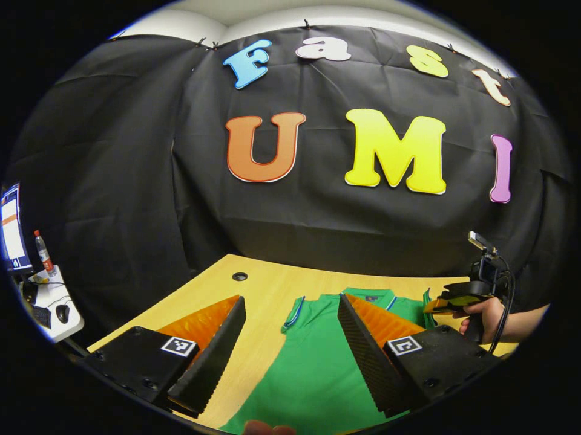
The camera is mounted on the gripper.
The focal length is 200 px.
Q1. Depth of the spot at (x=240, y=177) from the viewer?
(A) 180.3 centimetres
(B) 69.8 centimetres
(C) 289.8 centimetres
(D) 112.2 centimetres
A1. B

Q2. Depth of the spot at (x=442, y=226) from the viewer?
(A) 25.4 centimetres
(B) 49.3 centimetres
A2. B

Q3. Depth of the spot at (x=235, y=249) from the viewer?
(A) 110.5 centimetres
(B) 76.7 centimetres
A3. B

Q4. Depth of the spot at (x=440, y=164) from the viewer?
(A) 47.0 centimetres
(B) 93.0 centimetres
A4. A

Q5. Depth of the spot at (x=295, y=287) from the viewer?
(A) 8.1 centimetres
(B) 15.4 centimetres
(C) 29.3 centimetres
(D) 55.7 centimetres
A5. D

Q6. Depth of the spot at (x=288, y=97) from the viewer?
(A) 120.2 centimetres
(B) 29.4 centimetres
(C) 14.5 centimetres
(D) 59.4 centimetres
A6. D

